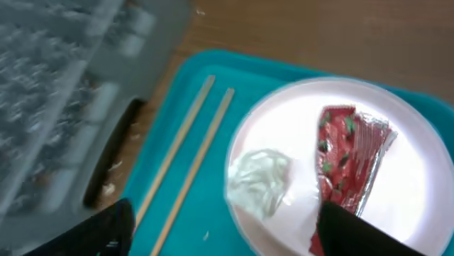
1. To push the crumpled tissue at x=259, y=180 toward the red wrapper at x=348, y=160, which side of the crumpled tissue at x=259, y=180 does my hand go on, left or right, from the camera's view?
left
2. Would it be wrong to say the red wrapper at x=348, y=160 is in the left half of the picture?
yes
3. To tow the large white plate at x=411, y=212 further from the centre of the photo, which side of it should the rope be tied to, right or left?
right
